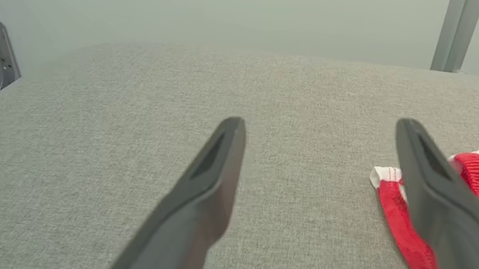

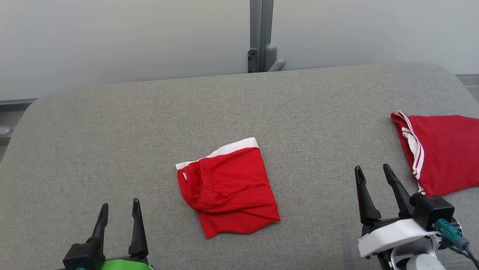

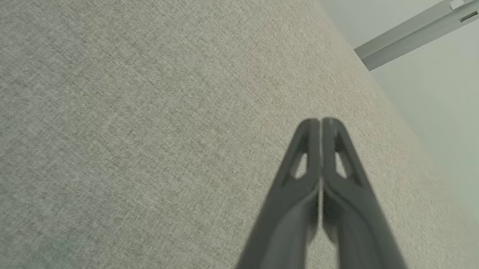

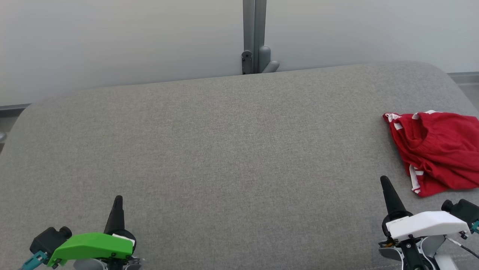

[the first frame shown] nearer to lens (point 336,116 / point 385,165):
point 385,165
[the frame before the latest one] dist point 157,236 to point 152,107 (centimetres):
6.1
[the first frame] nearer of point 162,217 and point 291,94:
point 162,217
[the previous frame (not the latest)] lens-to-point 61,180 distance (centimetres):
15.9
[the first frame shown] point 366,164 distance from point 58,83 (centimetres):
30.8
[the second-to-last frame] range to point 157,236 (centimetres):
17.7
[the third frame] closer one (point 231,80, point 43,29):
point 43,29
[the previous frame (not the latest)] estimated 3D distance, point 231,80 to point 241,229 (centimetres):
9.2
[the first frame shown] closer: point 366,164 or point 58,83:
point 366,164
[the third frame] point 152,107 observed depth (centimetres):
19.6
